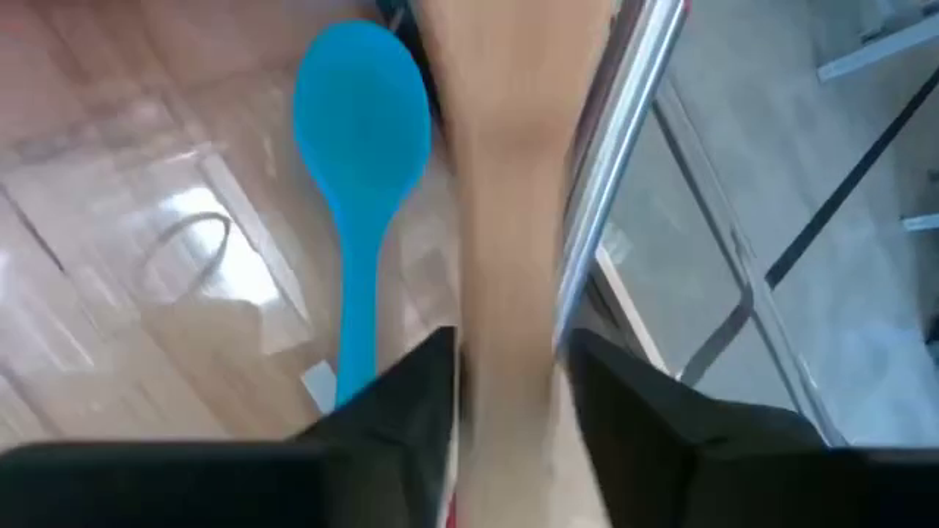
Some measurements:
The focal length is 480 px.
With focus locked on the blue spoon near x=360, y=97, does the wooden utensil near x=514, y=49 sit in front of the focus or behind the focus?
In front of the focus.
Knock the wooden utensil near x=514, y=49 into the blue spoon near x=360, y=97: which way does the blue spoon near x=360, y=97 go on camera, left or right?
Left.
After a left-right flip of the image, is the wooden utensil near x=514, y=49 to the left or right of the blue spoon near x=360, y=97?
Left.
Cutting a taut straight cable from the camera to each object, which object, the blue spoon near x=360, y=97 or the wooden utensil near x=514, y=49, gets the longer cable?
The blue spoon.
